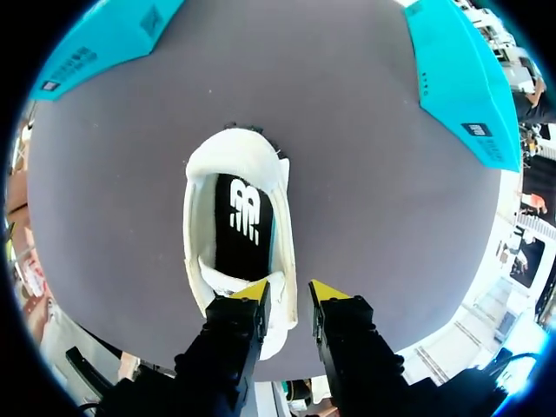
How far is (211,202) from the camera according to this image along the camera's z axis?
150mm

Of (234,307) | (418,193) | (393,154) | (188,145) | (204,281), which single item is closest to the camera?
(234,307)

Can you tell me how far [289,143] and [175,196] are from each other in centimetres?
14.3

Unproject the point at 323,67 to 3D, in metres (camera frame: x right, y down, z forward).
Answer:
(0.041, -0.180, 0.169)

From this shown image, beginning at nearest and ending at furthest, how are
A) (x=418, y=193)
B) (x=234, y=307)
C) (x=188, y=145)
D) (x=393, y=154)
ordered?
(x=234, y=307), (x=188, y=145), (x=393, y=154), (x=418, y=193)

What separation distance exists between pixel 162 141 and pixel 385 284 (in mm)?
395

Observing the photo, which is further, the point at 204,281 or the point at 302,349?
the point at 302,349

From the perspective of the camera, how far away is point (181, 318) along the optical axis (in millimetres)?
223

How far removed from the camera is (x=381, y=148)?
0.690ft

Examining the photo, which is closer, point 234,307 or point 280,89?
point 234,307

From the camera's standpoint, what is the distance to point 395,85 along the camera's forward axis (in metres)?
0.19

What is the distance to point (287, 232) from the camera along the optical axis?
123mm

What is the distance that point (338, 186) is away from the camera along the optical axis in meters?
0.21

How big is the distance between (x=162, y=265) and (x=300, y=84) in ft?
0.94

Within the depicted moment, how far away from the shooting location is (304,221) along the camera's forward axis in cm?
21.6

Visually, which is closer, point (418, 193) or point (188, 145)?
point (188, 145)

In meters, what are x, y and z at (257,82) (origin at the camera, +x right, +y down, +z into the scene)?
(-0.036, -0.147, 0.164)

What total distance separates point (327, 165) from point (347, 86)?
0.11 meters

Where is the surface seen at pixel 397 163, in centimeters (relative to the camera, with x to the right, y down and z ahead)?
(15.1, -7.1, 22.0)

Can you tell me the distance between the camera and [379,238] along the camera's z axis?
0.24 m

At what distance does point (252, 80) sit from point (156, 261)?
0.841 ft

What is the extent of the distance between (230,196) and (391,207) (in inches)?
8.42

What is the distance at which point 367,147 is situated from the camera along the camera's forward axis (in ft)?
0.68
